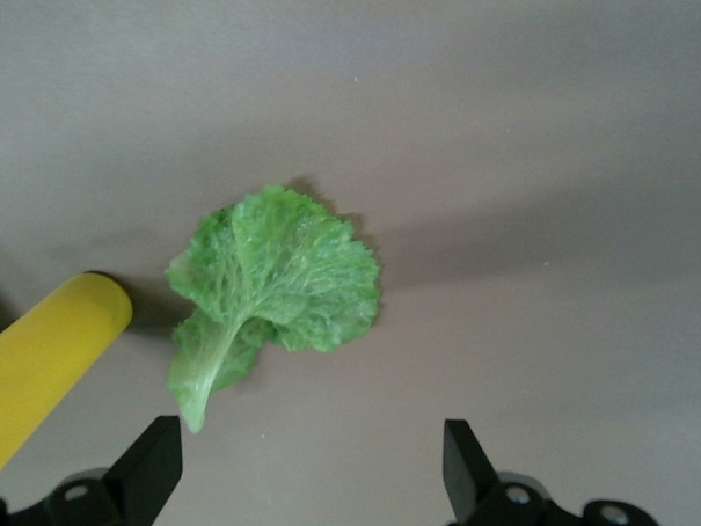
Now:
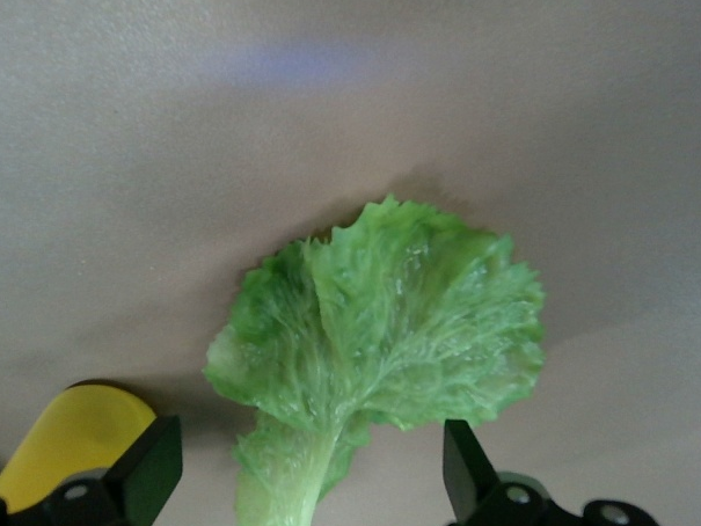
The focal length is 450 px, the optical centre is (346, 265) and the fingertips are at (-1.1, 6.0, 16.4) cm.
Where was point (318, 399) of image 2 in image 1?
[229, 303]
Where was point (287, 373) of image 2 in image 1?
[216, 285]
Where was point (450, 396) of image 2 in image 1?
[311, 320]
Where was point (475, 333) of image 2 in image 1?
[331, 283]
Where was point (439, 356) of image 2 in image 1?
[307, 293]
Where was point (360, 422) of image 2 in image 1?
[257, 330]
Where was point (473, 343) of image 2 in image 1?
[329, 289]
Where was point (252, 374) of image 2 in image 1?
[194, 282]
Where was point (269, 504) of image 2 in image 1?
[188, 371]
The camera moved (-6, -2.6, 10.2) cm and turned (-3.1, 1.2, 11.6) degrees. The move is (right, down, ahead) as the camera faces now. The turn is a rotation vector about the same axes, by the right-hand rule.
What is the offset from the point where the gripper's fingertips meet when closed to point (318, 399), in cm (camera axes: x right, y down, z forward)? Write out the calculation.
Match in image 1: (229, 303)
Lens distortion: small
Corrected for the turn = (229, 303) rotated by (3.1, -1.2, -11.6) degrees = (227, 303)
Shift in y = 303 − 399 = -96 px
Pixels from centre = 303 − 265 = 38 px
Depth = (focal length × move down − pixels from centre × move ahead) / shift = (450 × (-2.6) − 38 × 10.2) / (-96) = (-1170 − 387.6) / (-96) = -1557.6 / (-96) = 16.2 cm
Right of the camera = (x − centre x) × depth / focal length = (318 − 346) × 16.2 / 450 = -1.0 cm
Down from the camera = (y − centre y) × depth / focal length = (399 − 265) × 16.2 / 450 = 4.8 cm
From the fingertips = (right, down, depth) − fingertips = (-1.0, 4.8, 16.2) − (-1.1, 6.0, 16.4) = (0.1, -1.2, -0.2) cm
Between the fingers? maybe
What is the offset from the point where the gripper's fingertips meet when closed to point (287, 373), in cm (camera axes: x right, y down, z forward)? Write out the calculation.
Match in image 1: (216, 285)
Lens distortion: small
Corrected for the turn = (216, 285) rotated by (3.1, -1.2, -11.6) degrees = (210, 288)
Shift in y = 288 − 373 = -85 px
Pixels from centre = 288 − 265 = 23 px
Depth = (focal length × move down − pixels from centre × move ahead) / shift = (450 × (-2.6) − 23 × 10.2) / (-85) = (-1170 − 234.6) / (-85) = -1404.6 / (-85) = 16.5 cm
Right of the camera = (x − centre x) × depth / focal length = (287 − 346) × 16.5 / 450 = -2.2 cm
Down from the camera = (y − centre y) × depth / focal length = (373 − 265) × 16.5 / 450 = 4.0 cm
From the fingertips = (right, down, depth) − fingertips = (-2.2, 4.0, 16.5) − (-1.1, 6.0, 16.4) = (-1.1, -2.0, 0.1) cm
Between the fingers? no
